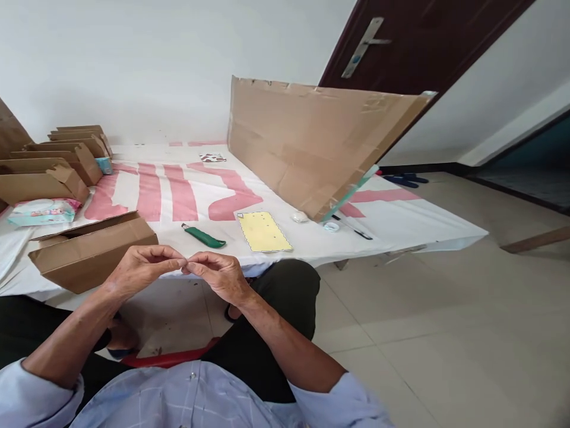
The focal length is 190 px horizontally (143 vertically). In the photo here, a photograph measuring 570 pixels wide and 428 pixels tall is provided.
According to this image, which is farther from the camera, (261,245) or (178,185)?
(178,185)

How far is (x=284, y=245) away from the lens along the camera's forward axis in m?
0.578

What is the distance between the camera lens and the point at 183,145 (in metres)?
1.053

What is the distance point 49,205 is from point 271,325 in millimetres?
695

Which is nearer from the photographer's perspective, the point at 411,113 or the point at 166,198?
the point at 411,113

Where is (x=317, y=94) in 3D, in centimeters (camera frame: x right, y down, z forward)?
(6.9, -38.4, 53.4)

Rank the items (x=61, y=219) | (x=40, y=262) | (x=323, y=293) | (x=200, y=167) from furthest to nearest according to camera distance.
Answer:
(x=323, y=293) → (x=200, y=167) → (x=61, y=219) → (x=40, y=262)

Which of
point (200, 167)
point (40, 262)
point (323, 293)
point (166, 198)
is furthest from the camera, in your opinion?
point (323, 293)

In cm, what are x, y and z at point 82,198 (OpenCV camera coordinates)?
(-68.5, -7.8, 45.2)

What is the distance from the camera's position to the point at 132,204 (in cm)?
52.4

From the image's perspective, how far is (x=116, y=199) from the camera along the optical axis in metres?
0.516

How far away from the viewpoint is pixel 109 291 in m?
0.171

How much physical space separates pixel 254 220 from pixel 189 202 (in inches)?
9.77

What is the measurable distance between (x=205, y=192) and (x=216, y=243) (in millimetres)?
308

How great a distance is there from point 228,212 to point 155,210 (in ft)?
0.836

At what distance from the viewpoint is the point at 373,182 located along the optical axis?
1.033 meters

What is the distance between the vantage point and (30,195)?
1.046 ft

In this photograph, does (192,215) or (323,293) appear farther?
(323,293)

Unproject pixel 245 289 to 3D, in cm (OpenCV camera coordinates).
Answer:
(-5.6, 15.4, 29.3)

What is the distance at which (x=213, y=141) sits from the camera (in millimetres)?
1125

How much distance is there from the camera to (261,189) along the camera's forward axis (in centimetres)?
79.8

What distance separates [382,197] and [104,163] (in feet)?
3.757

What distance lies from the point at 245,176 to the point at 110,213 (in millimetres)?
594
